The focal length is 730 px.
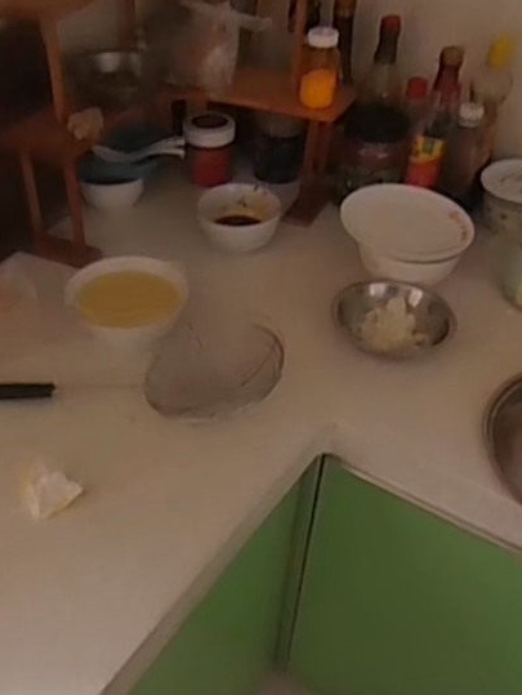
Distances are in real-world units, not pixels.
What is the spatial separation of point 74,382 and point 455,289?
0.504 metres

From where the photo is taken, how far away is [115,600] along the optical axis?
0.640 m

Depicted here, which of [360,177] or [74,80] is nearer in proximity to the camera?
[74,80]

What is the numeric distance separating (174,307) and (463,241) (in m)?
0.384

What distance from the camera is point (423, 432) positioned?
0.802 meters

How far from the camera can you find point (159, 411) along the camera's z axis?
0.804 metres

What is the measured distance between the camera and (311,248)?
1.075 metres

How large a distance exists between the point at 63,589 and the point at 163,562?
0.311ft

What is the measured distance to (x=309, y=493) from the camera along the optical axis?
0.978 meters

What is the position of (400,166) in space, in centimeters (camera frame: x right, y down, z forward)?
(20.6, -26.7, 113.7)

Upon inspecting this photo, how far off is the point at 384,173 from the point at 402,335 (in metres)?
0.297

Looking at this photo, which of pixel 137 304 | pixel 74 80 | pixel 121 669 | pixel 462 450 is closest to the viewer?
pixel 121 669

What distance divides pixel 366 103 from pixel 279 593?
75.4 centimetres

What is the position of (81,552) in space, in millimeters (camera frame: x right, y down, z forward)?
(-172, 197, 673)

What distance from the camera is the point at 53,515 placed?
2.283ft

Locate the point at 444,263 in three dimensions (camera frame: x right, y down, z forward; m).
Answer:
(0.234, -0.105, 0.972)

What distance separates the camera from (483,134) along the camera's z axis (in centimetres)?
107.8

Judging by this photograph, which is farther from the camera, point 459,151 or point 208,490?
point 459,151

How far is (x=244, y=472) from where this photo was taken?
738mm

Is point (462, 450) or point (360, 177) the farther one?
point (360, 177)

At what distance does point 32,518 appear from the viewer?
69.4 centimetres

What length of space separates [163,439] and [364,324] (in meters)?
0.314

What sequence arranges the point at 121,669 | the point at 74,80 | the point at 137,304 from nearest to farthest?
the point at 121,669 < the point at 137,304 < the point at 74,80
